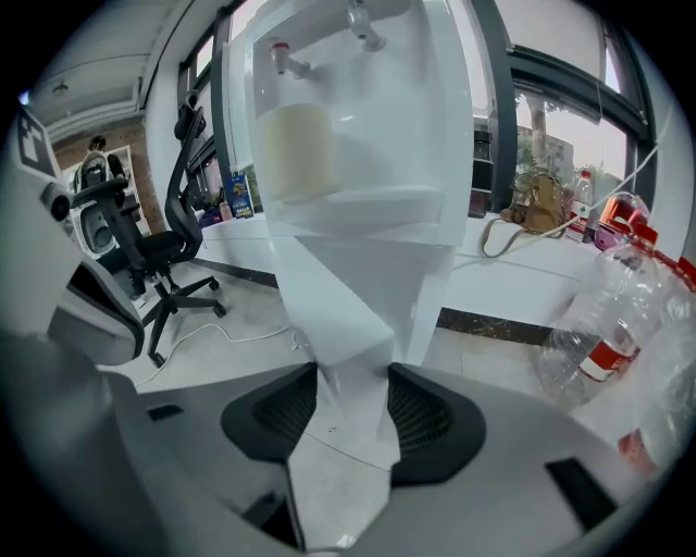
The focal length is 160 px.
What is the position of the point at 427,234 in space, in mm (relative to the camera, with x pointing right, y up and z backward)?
(81, 49, -161)

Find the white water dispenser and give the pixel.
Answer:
(371, 120)

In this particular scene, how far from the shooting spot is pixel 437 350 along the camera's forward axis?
18.69 inches

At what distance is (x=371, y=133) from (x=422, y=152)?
64mm

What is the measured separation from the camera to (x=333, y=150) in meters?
0.15

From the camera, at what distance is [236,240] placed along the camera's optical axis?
0.84m

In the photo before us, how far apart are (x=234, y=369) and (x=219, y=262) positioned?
1037 mm

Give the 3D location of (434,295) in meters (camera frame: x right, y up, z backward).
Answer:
(0.128, -0.023, -0.236)

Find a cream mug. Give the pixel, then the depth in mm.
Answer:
(296, 146), 122 mm

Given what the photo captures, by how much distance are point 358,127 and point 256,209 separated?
1165mm

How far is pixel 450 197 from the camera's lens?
0.444ft

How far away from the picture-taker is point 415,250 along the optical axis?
0.697 feet

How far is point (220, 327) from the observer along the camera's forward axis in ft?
2.07

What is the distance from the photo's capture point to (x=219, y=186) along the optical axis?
1.17 metres

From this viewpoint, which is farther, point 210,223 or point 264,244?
point 210,223

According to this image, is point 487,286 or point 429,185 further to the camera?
point 487,286

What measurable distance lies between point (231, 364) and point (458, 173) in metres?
0.76

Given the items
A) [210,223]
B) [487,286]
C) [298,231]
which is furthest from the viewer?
[210,223]

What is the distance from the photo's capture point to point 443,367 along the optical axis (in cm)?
42.5
